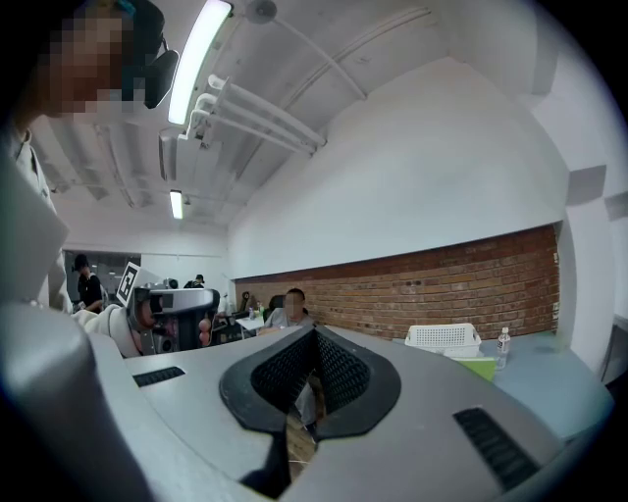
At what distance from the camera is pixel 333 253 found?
4.376ft

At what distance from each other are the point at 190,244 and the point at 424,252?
448.7 centimetres

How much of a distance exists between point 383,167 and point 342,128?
74.3 centimetres

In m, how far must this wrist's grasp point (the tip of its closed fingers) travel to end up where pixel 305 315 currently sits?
1.414

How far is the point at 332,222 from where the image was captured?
1.358 metres

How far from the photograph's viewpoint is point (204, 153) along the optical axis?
1376 millimetres

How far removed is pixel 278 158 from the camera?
6.505 feet

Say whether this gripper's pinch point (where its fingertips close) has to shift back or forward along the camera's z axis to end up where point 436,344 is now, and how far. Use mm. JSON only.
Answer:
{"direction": "forward", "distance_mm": 506}

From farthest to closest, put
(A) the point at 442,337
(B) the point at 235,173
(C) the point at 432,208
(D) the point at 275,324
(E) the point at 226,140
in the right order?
(B) the point at 235,173, (E) the point at 226,140, (D) the point at 275,324, (C) the point at 432,208, (A) the point at 442,337

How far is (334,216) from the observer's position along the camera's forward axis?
4.421 ft

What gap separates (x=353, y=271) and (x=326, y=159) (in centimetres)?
120.8

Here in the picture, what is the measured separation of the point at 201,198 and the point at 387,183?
333.1 centimetres

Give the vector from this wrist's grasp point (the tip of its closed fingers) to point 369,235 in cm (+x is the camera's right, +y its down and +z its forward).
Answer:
(43.0, -16.5, 99.1)

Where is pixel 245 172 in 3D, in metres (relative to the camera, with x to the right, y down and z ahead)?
(-1.130, -1.292, 2.149)

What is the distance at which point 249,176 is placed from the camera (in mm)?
2277

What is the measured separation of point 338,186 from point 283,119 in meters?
0.887

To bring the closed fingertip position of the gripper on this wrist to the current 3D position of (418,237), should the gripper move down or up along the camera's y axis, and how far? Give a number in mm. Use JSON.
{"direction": "up", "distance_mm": 135}

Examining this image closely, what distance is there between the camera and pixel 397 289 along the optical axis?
103.7 cm

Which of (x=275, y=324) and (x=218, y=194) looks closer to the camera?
(x=275, y=324)

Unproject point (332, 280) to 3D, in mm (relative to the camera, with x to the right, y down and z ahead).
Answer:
(181, 314, 1492)

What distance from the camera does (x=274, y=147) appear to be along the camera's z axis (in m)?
1.782

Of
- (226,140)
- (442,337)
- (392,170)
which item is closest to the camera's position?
(442,337)

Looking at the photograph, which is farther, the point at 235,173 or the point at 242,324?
the point at 235,173

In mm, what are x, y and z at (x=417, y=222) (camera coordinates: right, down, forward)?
(679, -187, 853)

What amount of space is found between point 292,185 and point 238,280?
2.827 meters

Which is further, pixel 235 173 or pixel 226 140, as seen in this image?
pixel 235 173

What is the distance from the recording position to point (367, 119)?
43.61 inches
